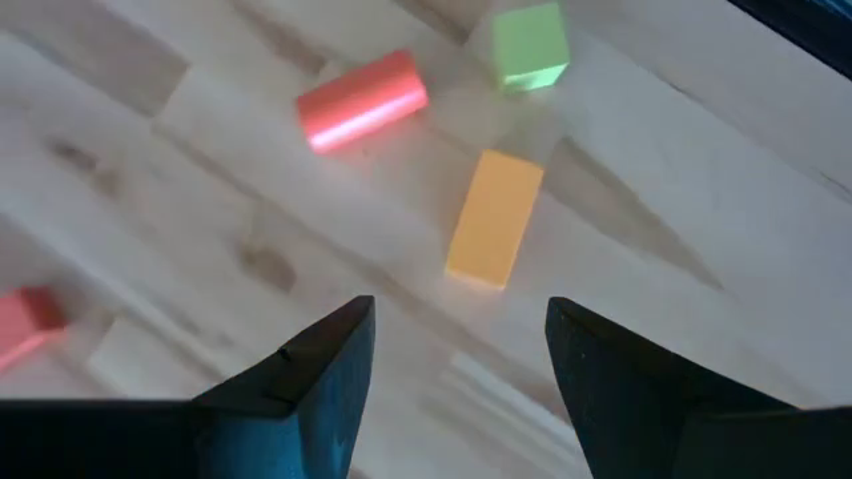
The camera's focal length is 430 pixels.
How much space is there between your fingertips and the orange block at (507, 177)?
(A) 195 mm
(B) 106 mm
Answer: (B)
